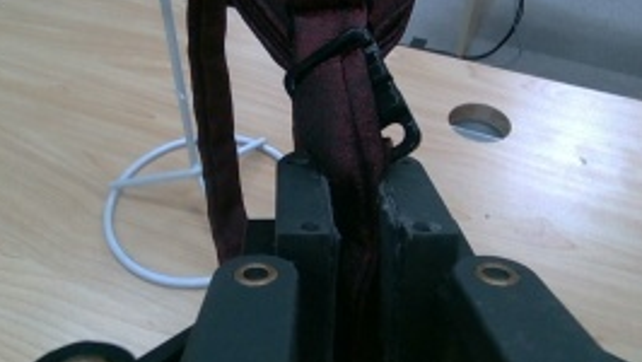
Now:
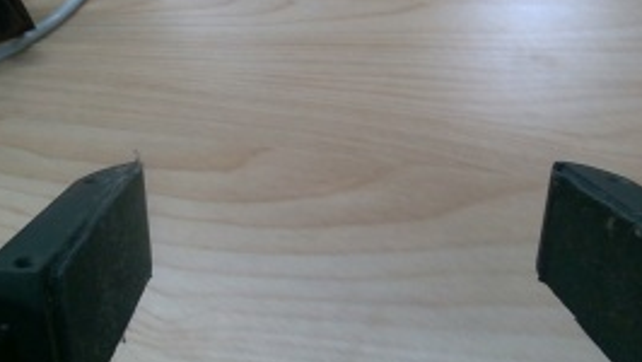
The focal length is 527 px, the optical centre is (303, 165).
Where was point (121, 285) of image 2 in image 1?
on the gripper
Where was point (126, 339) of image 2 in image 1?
out of view
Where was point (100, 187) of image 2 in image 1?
on the gripper
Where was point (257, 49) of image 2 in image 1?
hidden
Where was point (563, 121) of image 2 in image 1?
out of view
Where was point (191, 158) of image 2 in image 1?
out of view
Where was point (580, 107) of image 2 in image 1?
out of view
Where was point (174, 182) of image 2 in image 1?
out of view
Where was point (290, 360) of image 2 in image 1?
out of view
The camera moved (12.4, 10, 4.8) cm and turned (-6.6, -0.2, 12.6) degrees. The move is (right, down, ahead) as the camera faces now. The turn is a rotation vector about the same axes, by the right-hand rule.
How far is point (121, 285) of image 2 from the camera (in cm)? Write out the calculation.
Same point in image 1: it moves with the camera, so can't triangulate
Depth by eye ≈ 8.8 cm
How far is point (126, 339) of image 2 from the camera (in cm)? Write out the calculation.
Same point in image 1: out of view, so can't triangulate
Depth by eye ≈ 17.0 cm
